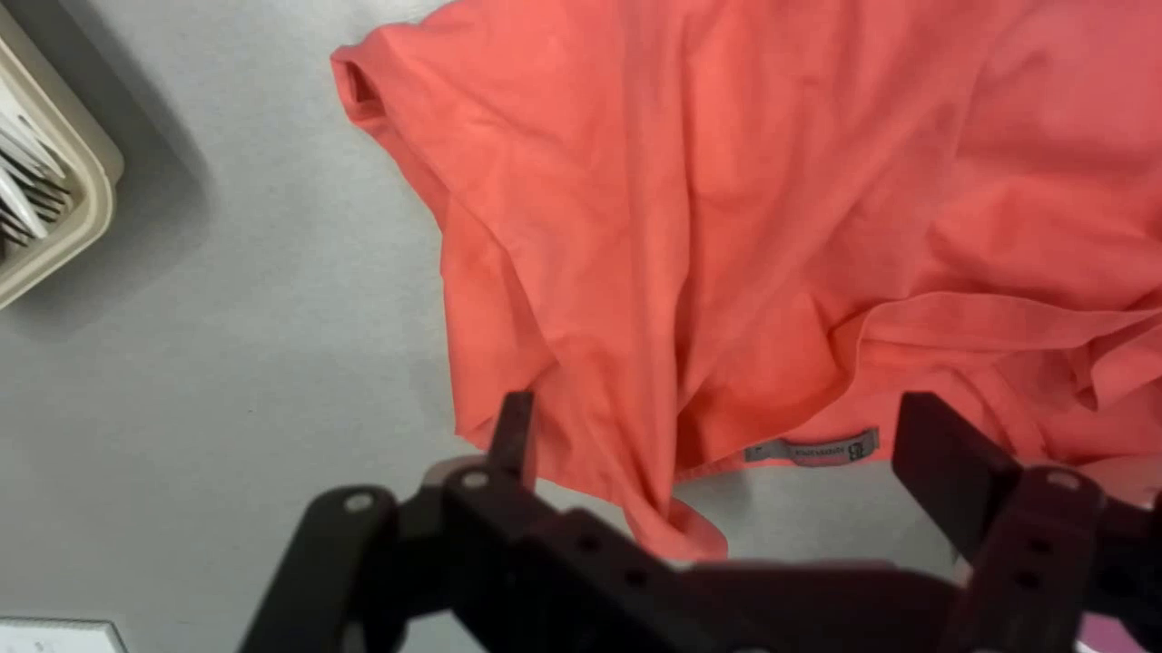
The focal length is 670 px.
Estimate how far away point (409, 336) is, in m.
0.34
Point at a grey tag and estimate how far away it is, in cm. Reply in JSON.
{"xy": [841, 452], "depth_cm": 32.6}
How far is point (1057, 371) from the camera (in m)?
0.29
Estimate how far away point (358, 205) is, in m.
0.32
